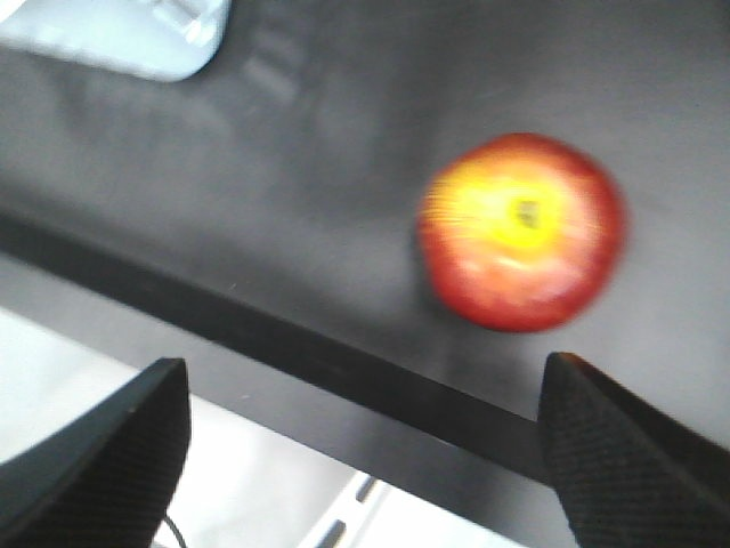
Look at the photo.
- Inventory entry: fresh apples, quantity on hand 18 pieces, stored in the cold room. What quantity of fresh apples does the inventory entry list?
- 18 pieces
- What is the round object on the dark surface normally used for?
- Eating, as a piece of fruit.
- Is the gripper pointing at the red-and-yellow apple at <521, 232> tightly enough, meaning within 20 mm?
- no
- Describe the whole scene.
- A shiny red and yellow apple rests on a dark grey surface, with two black gripper fingers reaching in from the bottom corners. Part of a pale, translucent item shows at the top left. Beyond the edge of the dark surface, there is a light, whitish area at the lower left.
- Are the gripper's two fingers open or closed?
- The two fingers are open, with a wide gap between them.
